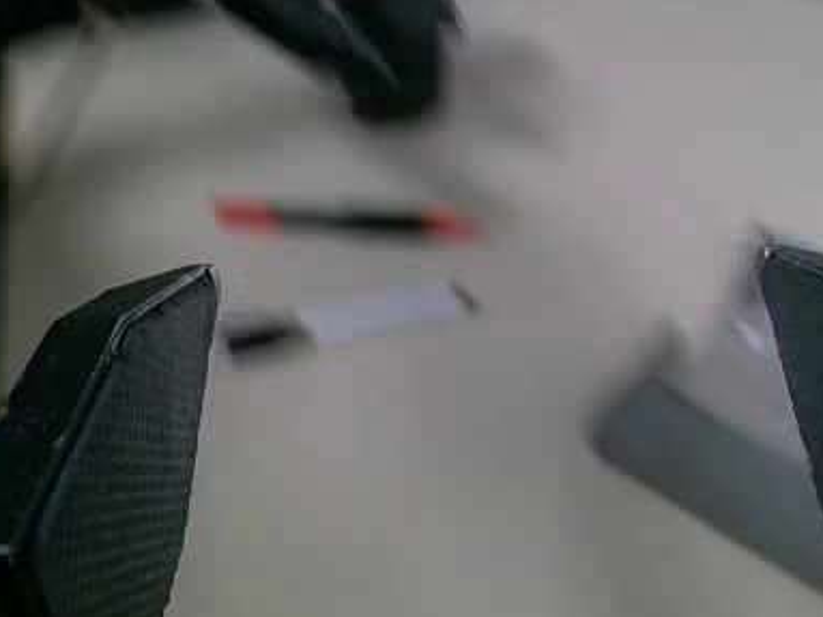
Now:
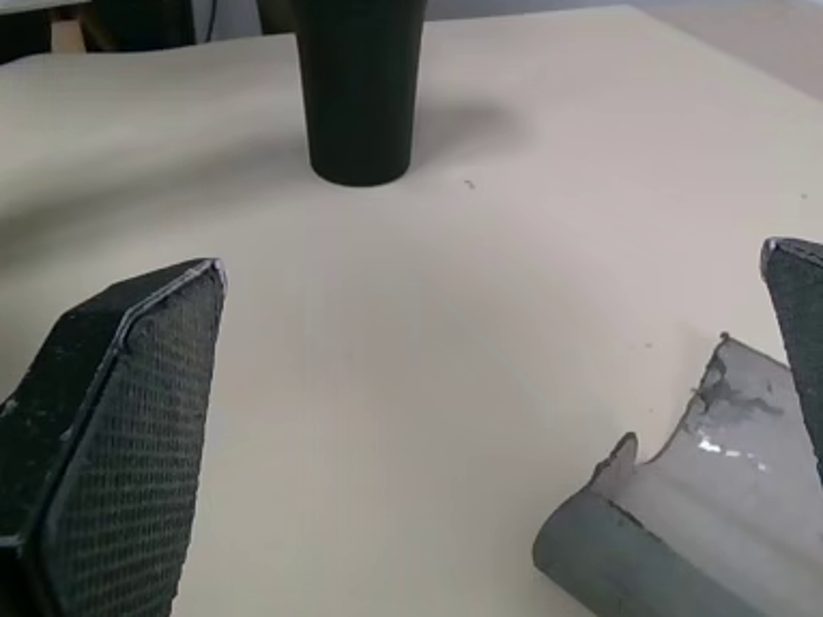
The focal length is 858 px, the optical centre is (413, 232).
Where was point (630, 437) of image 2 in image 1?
[676, 329]
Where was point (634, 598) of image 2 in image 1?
[688, 470]
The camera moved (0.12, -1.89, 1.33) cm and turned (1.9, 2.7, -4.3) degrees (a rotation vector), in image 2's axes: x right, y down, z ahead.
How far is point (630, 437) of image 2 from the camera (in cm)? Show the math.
Same point in image 1: (676, 329)
Lens distortion: small
Corrected for the turn = (676, 329) rotated by (-1.9, -2.7, 4.3) degrees = (625, 374)
Disparity in y = 374 - 437 = -63 px
Pixels from centre = 374 - 232 = 142 px
Depth = (focal length * move down - pixels from centre * move ahead) / disparity = (858 * (-1.89) - 142 * 1.33) / (-63) = (-1621.62 - 188.86) / (-63) = -1810.48 / (-63) = 28.7 cm
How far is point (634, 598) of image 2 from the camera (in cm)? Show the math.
Same point in image 1: (688, 470)
Lens distortion: small
Corrected for the turn = (688, 470) rotated by (-1.9, -2.7, 4.3) degrees = (627, 516)
Disparity in y = 516 - 598 = -82 px
Pixels from centre = 516 - 232 = 284 px
Depth = (focal length * move down - pixels from centre * move ahead) / disparity = (858 * (-1.89) - 284 * 1.33) / (-82) = (-1621.62 - 377.72) / (-82) = -1999.34 / (-82) = 24.4 cm
